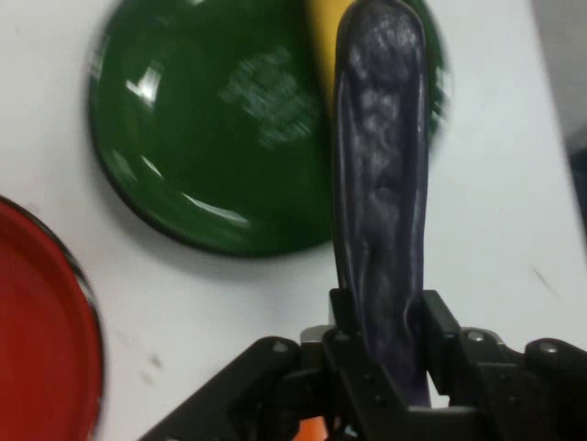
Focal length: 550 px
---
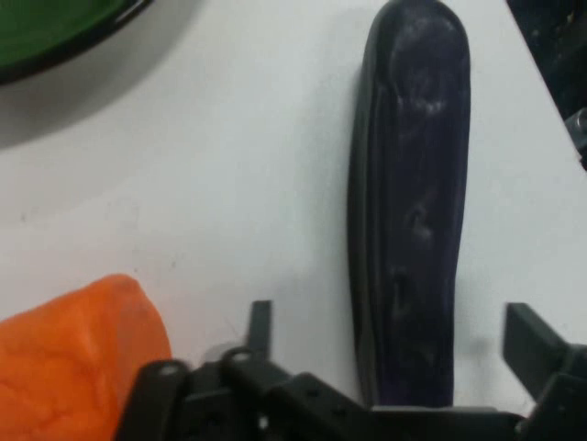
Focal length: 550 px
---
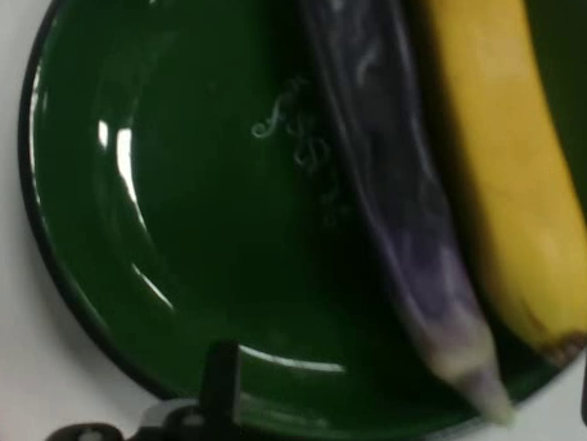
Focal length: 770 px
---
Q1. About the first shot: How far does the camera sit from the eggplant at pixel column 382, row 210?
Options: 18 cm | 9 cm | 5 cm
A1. 18 cm

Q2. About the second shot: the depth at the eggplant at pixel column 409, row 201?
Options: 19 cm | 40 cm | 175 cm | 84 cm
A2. 19 cm

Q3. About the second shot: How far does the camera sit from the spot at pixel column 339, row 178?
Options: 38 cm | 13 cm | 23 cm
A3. 23 cm

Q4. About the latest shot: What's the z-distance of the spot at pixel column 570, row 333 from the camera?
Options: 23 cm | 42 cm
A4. 23 cm

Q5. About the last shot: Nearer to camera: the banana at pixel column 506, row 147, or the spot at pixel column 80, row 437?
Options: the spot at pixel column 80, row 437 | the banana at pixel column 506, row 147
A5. the spot at pixel column 80, row 437

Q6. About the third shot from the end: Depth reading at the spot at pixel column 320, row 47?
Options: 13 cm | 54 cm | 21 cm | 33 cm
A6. 33 cm

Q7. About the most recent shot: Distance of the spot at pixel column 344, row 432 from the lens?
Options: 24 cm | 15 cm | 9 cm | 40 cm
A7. 24 cm

